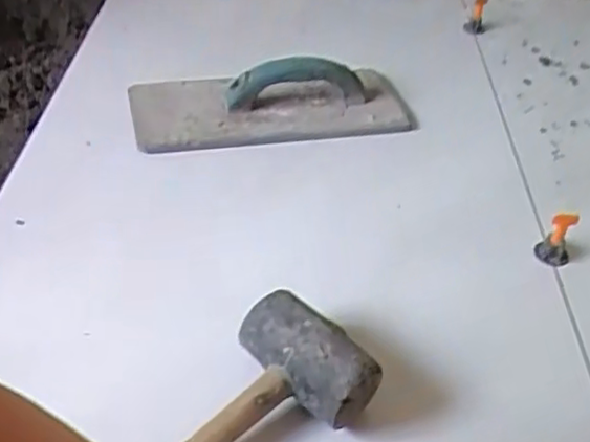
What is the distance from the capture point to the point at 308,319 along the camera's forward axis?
1.903 feet

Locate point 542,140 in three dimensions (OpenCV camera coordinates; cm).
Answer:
(31.2, -10.1, 91.4)

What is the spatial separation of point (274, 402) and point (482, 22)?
0.785 metres

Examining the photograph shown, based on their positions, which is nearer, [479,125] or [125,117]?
[125,117]

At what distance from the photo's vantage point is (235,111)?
84.8 cm

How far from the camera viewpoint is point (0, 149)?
34.98 inches

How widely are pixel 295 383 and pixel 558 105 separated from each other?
0.632 metres

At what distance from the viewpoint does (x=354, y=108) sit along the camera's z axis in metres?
0.895

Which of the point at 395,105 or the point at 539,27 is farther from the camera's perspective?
the point at 539,27

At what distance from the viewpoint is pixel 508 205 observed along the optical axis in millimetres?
799

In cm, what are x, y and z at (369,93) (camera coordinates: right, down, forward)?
(9.6, -16.5, 92.8)

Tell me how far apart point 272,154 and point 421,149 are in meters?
0.181

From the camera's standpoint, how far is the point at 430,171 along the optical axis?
829 mm

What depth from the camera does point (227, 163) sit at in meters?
0.811

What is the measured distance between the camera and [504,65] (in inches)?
40.31

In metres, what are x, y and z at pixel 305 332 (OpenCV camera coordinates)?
(0.008, 0.089, 0.572)

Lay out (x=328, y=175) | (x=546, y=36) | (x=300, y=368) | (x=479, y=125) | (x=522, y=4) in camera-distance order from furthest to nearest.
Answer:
(x=522, y=4) > (x=546, y=36) > (x=479, y=125) > (x=328, y=175) > (x=300, y=368)

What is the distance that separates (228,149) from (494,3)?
646 mm

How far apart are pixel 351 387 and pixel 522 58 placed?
2.239 ft

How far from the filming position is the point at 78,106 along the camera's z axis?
33.25 inches

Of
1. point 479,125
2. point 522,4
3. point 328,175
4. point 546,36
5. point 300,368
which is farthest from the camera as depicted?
point 522,4

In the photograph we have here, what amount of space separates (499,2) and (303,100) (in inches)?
21.28

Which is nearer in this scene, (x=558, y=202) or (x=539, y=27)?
(x=558, y=202)
